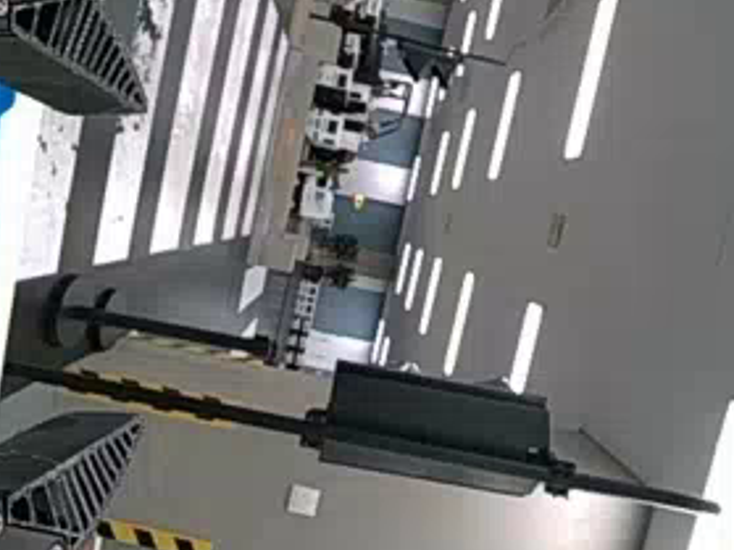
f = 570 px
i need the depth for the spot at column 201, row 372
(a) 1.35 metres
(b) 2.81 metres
b

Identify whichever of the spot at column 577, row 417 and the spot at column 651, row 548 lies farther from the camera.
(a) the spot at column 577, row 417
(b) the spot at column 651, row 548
a

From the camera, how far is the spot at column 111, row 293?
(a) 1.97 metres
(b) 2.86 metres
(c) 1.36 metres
b

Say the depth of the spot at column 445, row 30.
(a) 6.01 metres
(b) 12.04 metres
b

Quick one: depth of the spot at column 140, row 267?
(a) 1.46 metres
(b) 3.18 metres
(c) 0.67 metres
b

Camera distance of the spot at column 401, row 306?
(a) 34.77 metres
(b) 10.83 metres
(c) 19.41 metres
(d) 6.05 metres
b

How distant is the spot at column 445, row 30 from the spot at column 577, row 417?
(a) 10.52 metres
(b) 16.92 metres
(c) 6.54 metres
a

